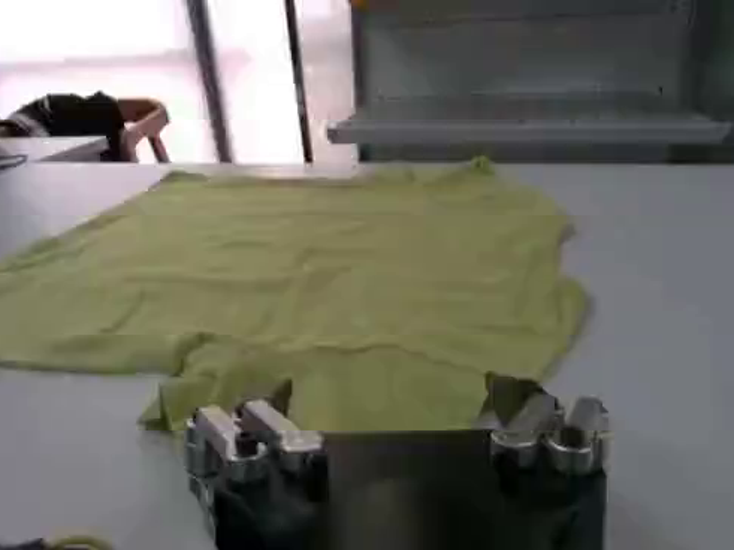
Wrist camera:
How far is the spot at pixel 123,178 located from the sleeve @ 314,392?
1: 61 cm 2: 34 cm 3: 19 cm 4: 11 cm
1: 61 cm
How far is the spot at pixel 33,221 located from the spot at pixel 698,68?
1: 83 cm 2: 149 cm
2: 149 cm
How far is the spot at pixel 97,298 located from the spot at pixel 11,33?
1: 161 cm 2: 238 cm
2: 238 cm
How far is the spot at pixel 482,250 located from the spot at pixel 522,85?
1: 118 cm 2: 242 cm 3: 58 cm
1: 118 cm
